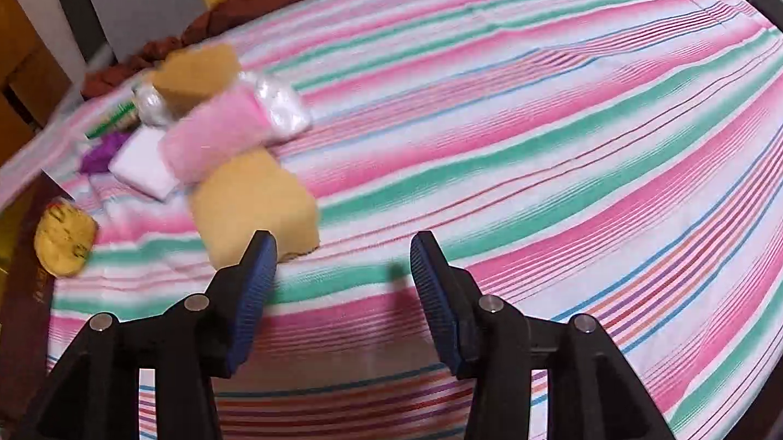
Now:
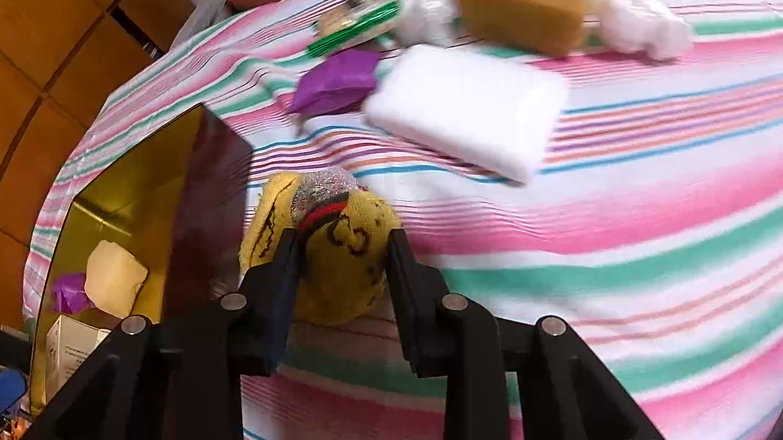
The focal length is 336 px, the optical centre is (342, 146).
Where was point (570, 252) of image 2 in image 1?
[177, 234]
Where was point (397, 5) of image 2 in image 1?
[133, 104]
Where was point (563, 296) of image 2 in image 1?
[169, 258]
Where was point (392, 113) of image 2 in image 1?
[117, 169]
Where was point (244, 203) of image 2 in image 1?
hidden
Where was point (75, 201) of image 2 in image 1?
out of view
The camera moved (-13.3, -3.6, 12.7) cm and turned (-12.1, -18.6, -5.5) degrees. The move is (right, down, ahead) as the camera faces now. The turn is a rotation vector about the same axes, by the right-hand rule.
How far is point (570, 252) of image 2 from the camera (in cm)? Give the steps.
Match in image 1: (177, 234)
Lens distortion: too large to triangulate
Depth ≈ 10.5 cm
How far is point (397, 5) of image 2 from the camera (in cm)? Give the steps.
Match in image 1: (133, 104)
Lens distortion: too large to triangulate
Depth ≈ 18.7 cm
